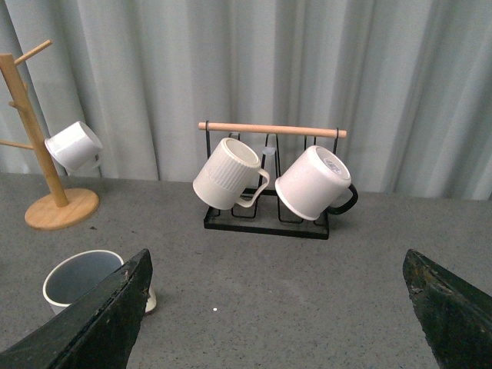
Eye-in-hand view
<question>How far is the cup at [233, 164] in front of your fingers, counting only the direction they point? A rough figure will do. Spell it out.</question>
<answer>three hundred forty-nine millimetres</answer>
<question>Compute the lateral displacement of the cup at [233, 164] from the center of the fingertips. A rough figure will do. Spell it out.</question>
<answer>thirty millimetres to the left</answer>
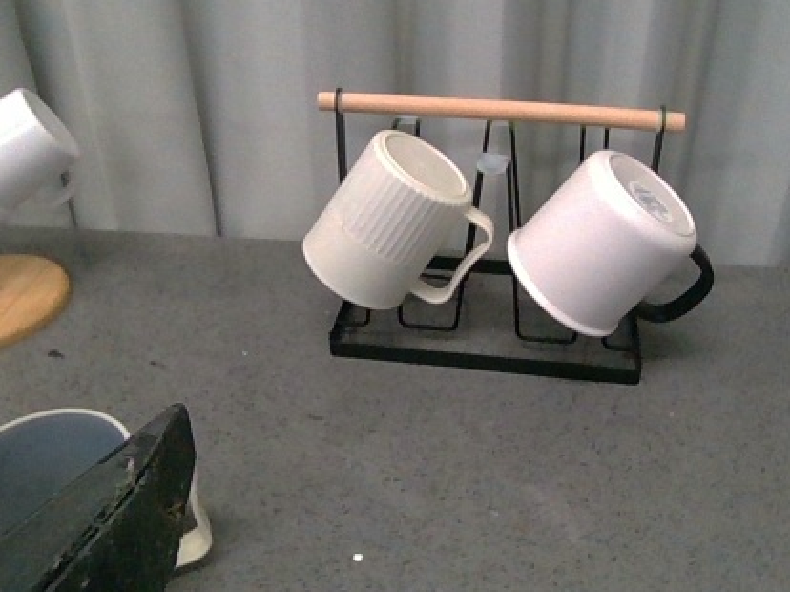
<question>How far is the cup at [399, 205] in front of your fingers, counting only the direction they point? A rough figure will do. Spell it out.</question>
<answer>three hundred forty-eight millimetres</answer>
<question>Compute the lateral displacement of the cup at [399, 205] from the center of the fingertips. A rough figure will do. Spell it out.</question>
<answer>twenty-seven millimetres to the left</answer>
